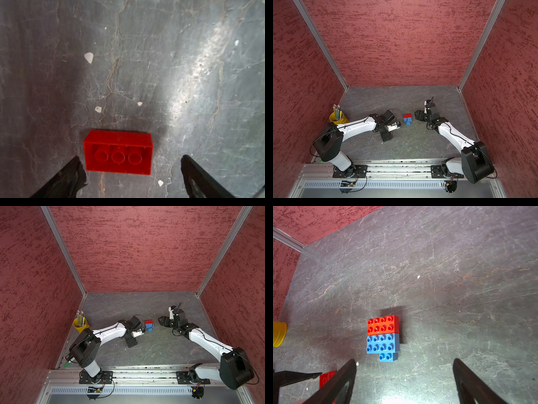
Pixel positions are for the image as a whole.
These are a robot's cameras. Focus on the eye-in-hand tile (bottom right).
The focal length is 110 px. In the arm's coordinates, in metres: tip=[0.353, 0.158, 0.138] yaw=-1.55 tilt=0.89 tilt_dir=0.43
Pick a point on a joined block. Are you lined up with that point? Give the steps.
Joined block: at (383, 336)
Where the gripper would land if lowered straight down: (434, 355)
Offset right in the picture ≈ -0.083 m
Offset up in the picture ≈ 0.029 m
Picture right, in the arm's axes = (cos(yaw), sin(yaw)) = (cos(-1.55), sin(-1.55)) = (0.021, -1.000)
Picture up, in the arm's axes = (-sin(yaw), cos(yaw)) = (1.000, 0.021)
Move = offset right · picture right + offset up · picture up = -0.083 · (0.021, -1.000) + 0.029 · (1.000, 0.021) = (0.027, 0.084) m
Target = tip + move = (0.353, 0.158) + (0.027, 0.084) = (0.380, 0.242) m
Distance to move = √(0.027² + 0.084²) = 0.088 m
Lined up (within 0.02 m)? 0.088 ≥ 0.02, so no
